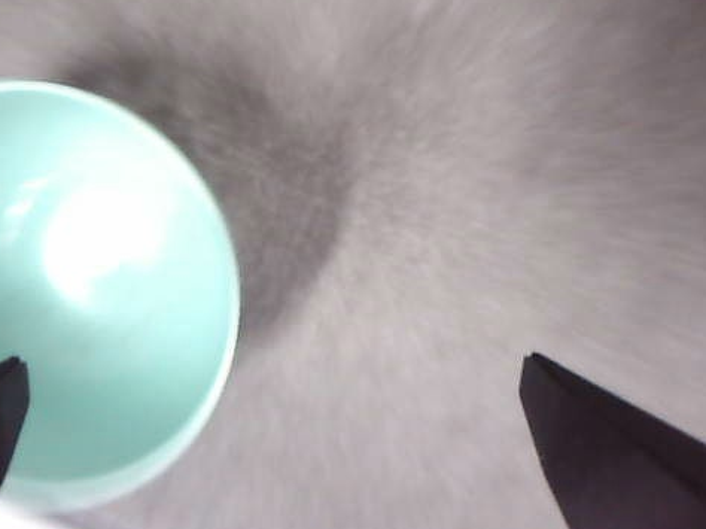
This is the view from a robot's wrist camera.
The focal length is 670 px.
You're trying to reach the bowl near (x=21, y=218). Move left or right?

left

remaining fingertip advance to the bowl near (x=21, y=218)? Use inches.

around 4.4 in

